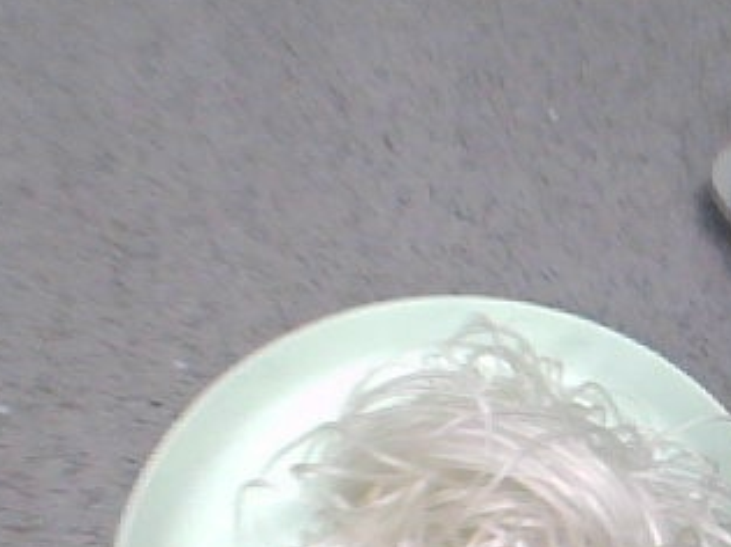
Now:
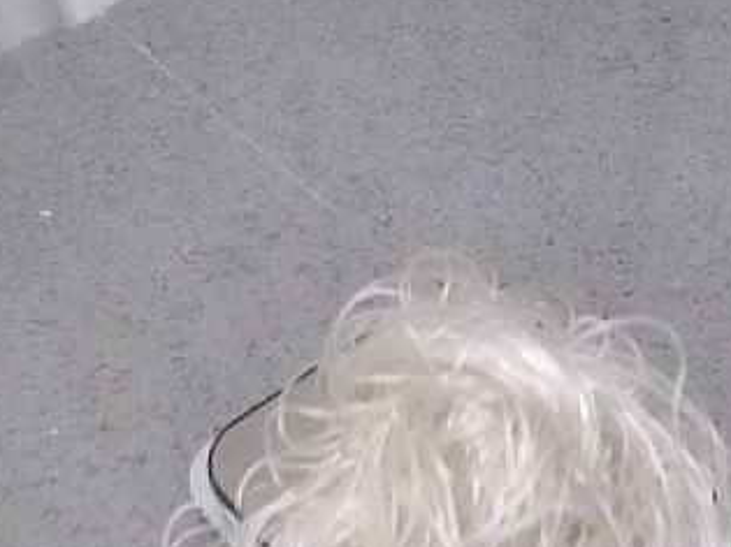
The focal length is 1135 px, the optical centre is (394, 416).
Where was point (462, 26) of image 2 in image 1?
out of view
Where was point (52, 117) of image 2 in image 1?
out of view
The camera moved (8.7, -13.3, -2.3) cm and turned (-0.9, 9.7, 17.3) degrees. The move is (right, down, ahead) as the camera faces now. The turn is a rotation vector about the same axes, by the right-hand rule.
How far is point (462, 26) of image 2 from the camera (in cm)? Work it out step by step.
Match in image 1: out of view, so can't triangulate
Depth ~ 59.0 cm
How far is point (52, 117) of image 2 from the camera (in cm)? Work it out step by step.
Match in image 1: out of view, so can't triangulate
Depth ~ 57.7 cm
